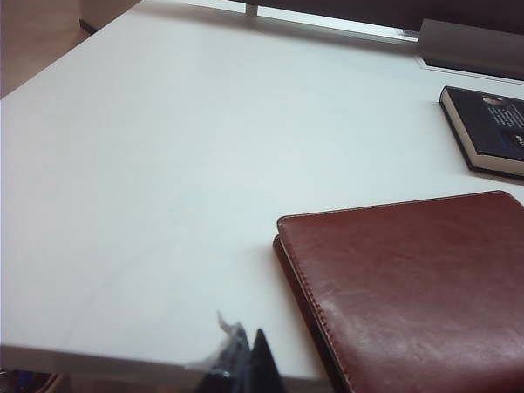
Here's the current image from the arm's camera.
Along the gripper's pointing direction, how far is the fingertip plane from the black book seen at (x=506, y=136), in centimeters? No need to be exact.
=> Estimated 35 centimeters.
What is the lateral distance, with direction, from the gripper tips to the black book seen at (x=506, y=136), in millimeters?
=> Should be 249 millimeters right.
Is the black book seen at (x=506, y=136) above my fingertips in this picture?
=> Yes.
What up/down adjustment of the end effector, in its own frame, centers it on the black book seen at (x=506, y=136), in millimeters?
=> Go 87 millimeters down.
